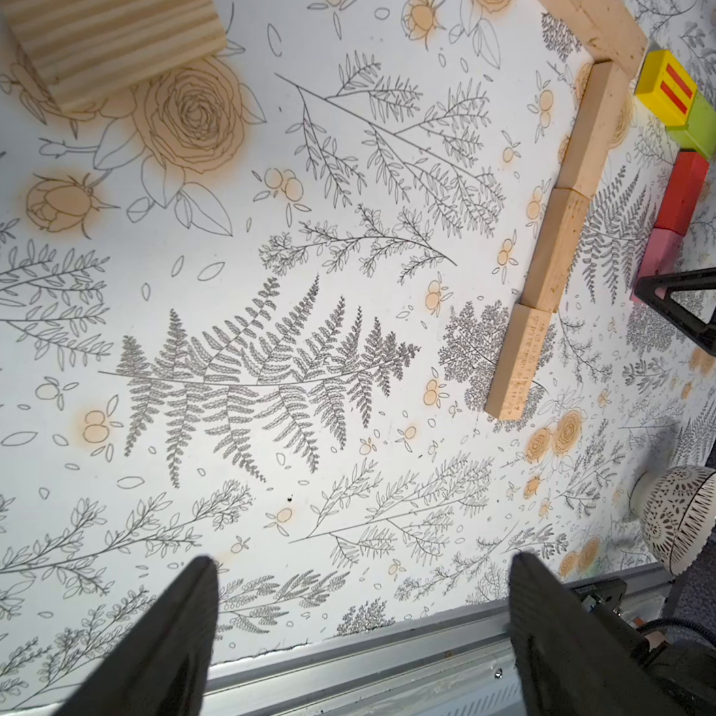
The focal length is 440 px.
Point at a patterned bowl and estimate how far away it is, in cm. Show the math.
Position in the image: (675, 502)
Edges: (655, 554), (690, 465)
Apparent span = √((690 − 655)² + (554 − 465)²) = 96 px
Real span ≈ 9.3 cm
Depth = focal length × real span ÷ apparent span = 440 × 9.3 ÷ 96 = 42.6 cm
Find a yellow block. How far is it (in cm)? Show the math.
Position in the image: (666, 89)
Edges: (647, 108), (685, 70)
Apparent span = √((685 − 647)² + (108 − 70)²) = 54 px
Real span ≈ 3.7 cm
Depth = focal length × real span ÷ apparent span = 440 × 3.7 ÷ 54 = 30.1 cm
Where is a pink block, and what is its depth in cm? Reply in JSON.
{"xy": [662, 252], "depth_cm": 36.8}
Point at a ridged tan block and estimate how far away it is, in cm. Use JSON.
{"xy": [105, 26], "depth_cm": 13.8}
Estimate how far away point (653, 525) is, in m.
0.453
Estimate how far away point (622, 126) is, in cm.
31.7
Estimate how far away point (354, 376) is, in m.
0.242
